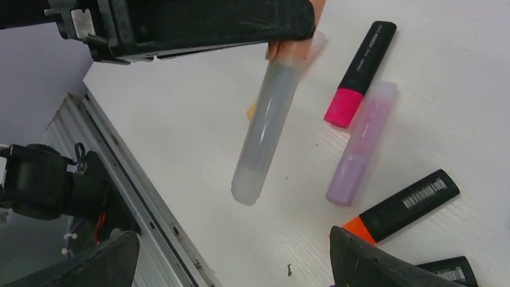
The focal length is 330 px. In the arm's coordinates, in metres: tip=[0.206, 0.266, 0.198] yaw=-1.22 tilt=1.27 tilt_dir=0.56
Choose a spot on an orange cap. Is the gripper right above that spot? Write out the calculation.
Orange cap: pixel (357, 222)
Where the gripper would land: (352, 270)
Error right in the picture: about 0.013 m
Error up in the picture: about 0.037 m
Picture right, in the arm's axes = (cos(yaw), sin(yaw)) = (cos(-1.22), sin(-1.22)) = (0.344, -0.939)
Picture up, in the arm's axes = (-sin(yaw), cos(yaw)) = (0.939, 0.344)
Move = error right * picture right + error up * picture up = 0.013 * (0.344, -0.939) + 0.037 * (0.939, 0.344) = (0.039, 0.001) m
New position = tip + move = (0.206, 0.266) + (0.039, 0.001) = (0.245, 0.267) m
Distance to move = sqrt(0.039^2 + 0.001^2) = 0.039 m
Lined up (within 0.02 m)? 0.039 >= 0.02, so no
